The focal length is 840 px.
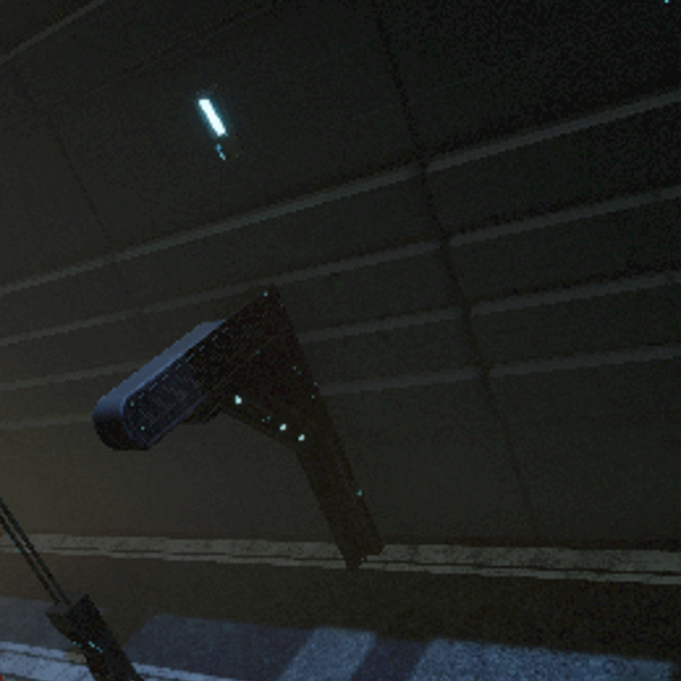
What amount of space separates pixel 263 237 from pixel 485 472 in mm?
4812

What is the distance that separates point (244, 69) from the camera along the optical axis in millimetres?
11830

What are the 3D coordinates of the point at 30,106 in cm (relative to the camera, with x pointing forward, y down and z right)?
(1387, -343, -476)

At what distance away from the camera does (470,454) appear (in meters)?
12.8

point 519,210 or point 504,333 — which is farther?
point 504,333

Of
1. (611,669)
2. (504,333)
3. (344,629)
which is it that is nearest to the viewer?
(611,669)

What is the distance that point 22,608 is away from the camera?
56.3 feet

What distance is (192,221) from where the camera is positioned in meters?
13.8

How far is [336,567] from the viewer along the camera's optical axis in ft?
46.8

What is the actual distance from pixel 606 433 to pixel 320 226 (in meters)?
4.81

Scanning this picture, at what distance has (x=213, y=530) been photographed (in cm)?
1704

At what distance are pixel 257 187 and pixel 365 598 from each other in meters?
6.46

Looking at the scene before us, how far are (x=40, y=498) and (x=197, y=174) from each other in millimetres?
10696

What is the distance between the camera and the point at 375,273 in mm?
11924

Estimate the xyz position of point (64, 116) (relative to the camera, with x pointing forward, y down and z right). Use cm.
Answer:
(1381, -326, -423)

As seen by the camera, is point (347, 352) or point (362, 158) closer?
point (362, 158)

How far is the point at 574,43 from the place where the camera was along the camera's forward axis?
31.7ft

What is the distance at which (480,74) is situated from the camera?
10.3m

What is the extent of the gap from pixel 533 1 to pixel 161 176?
6060mm

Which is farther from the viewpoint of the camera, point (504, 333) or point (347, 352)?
point (347, 352)

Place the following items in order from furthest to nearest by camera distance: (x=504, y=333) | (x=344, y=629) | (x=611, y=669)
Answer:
(x=344, y=629), (x=504, y=333), (x=611, y=669)

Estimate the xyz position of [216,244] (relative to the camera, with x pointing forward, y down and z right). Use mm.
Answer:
(13146, -1317, -1870)

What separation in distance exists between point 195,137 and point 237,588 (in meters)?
7.58
